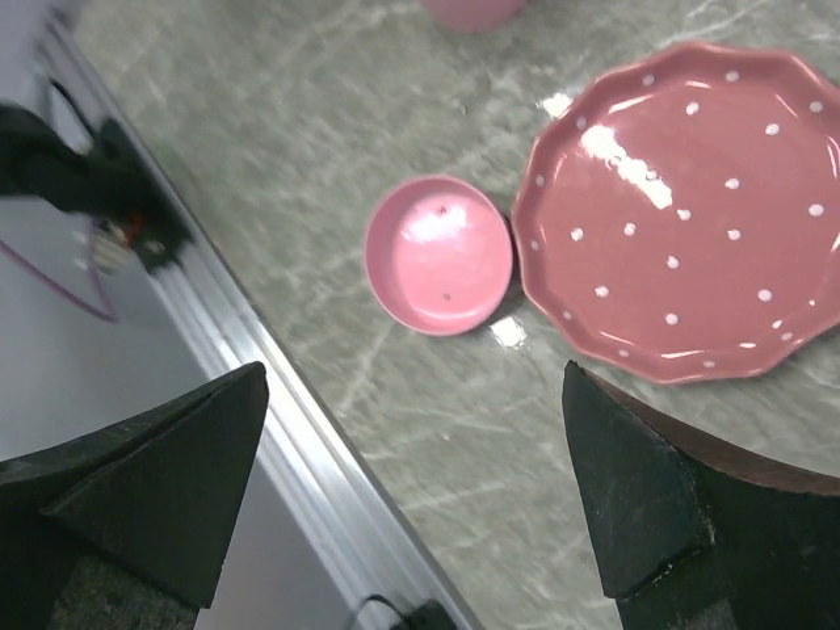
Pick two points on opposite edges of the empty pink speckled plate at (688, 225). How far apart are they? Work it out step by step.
Physical span ≈ 19.6 cm
Edge pixels: (676, 47), (676, 382)
Span in the image = 382 − 47 = 335 px
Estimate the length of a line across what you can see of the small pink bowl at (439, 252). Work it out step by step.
Physical span ≈ 11.1 cm
Edge pixels: (385, 309), (492, 202)
Span in the image = √((492 − 385)² + (309 − 202)²) = 151 px
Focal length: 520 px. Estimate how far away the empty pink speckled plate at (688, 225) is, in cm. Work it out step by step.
Distance from the camera = focal length × physical span / span in the image = 520 × 19.6 / 335 = 30.4 cm
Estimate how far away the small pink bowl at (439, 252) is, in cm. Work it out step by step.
Distance from the camera = focal length × physical span / span in the image = 520 × 11.1 / 151 = 38.2 cm
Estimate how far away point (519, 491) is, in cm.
36.6
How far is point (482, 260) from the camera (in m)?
0.37
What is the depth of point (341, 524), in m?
0.44
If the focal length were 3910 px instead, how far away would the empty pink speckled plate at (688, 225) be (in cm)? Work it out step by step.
Distance from the camera = focal length × physical span / span in the image = 3910 × 19.6 / 335 = 228.8 cm
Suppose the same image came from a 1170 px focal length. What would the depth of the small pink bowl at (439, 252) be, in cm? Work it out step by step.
Distance from the camera = focal length × physical span / span in the image = 1170 × 11.1 / 151 = 86.0 cm
